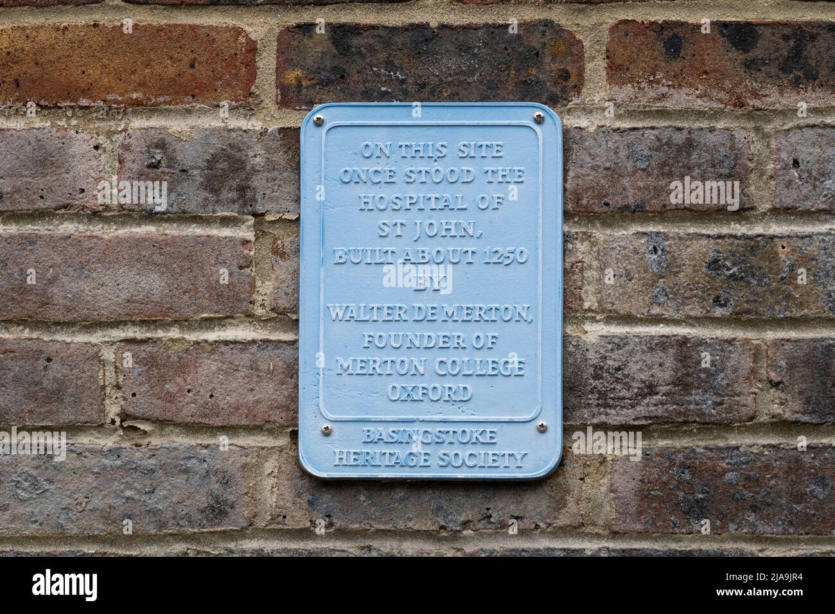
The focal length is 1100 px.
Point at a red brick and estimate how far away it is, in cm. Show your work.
Location: (425, 500)
Edges: (275, 500), (578, 503)
Size in the image = √((578 − 275)² + (503 − 500)²) = 303 px
True size ≈ 21.4 cm
Distance = focal length × true size / size in the image = 1100 × 21.4 / 303 = 77.7 cm
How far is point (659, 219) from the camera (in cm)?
77.7
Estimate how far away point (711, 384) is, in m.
0.771
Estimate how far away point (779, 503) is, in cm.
76.9
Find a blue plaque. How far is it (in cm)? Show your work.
Location: (429, 293)
Edges: (426, 477), (433, 106)
Size in the image = √((433 − 426)² + (477 − 106)²) = 371 px
True size ≈ 26.1 cm
Distance = focal length × true size / size in the image = 1100 × 26.1 / 371 = 77.4 cm
